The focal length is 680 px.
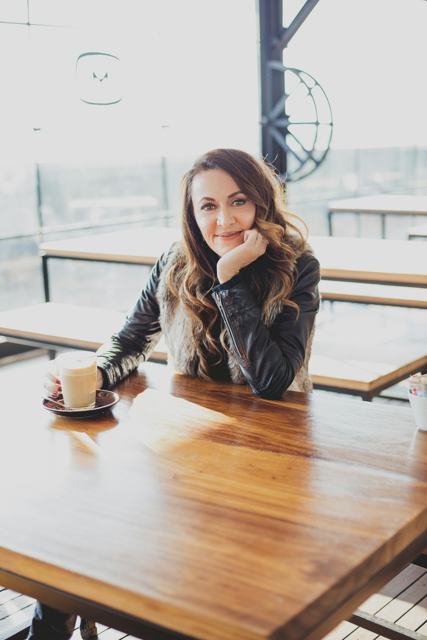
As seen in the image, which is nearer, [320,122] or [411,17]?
[320,122]

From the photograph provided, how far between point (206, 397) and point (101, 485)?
18.4 inches

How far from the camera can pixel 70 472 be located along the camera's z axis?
1.12 metres

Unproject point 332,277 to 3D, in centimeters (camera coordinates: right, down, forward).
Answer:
(46, -16, 259)

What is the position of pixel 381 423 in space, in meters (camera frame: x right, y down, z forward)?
(0.32, 0.20, 1.29)

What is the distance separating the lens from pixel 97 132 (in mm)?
4883

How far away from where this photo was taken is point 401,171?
869 centimetres

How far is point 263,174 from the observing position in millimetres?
1773

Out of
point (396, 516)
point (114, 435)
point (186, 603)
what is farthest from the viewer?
point (114, 435)

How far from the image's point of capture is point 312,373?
2.53 meters

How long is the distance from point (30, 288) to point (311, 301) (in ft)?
13.5

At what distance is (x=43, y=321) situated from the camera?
10.7ft

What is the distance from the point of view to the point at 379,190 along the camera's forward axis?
8.29 m

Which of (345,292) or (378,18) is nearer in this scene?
(345,292)

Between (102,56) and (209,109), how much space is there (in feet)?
3.62

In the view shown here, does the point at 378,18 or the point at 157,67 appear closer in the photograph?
the point at 157,67

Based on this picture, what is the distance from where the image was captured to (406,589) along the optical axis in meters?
2.05

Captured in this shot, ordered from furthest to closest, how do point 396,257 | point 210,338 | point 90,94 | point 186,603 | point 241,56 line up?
point 241,56 → point 90,94 → point 396,257 → point 210,338 → point 186,603

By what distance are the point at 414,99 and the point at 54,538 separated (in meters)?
8.40

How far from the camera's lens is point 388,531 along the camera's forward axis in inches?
34.9

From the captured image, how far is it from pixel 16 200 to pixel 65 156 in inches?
18.8

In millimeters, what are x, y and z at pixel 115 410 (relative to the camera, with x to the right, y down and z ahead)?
(-207, 191, 1424)

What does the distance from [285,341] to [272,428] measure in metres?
0.41
